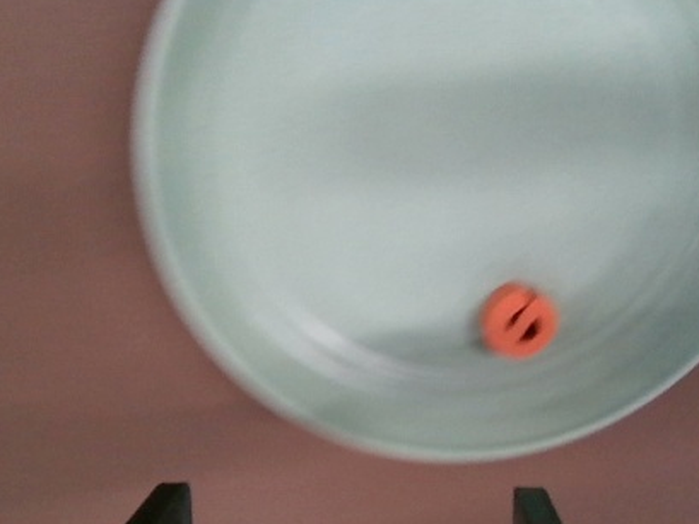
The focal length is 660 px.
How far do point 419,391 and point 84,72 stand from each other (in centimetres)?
14.6

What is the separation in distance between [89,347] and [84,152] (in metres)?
0.067

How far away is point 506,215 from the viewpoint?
213 mm

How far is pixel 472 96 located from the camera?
0.655ft

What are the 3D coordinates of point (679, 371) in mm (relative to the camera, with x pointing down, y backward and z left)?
(36, -211, -110)

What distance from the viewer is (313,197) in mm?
209

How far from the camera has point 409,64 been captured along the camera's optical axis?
0.196 metres

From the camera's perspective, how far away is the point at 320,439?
24.7 cm

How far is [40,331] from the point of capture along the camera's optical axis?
0.229 meters

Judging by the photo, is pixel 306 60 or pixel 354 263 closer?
pixel 306 60

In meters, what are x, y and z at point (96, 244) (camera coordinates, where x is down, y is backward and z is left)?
(-0.005, -0.218, 0.081)

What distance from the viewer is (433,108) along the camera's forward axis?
0.201 meters

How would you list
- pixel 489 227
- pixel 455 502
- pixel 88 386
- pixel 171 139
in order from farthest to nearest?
pixel 455 502 > pixel 88 386 > pixel 489 227 > pixel 171 139

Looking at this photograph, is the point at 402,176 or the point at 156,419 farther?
the point at 156,419

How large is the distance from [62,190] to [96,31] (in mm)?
50

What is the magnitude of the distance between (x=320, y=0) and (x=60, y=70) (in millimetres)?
78

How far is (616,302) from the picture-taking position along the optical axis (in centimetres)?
22.1

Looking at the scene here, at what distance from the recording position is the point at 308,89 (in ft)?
0.648

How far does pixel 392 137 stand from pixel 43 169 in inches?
4.21

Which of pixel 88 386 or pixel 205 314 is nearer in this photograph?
pixel 205 314

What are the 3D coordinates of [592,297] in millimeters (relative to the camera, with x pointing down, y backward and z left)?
(12, -222, -84)

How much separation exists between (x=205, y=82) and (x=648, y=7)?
131 mm

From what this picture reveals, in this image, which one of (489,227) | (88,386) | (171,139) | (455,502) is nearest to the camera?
(171,139)
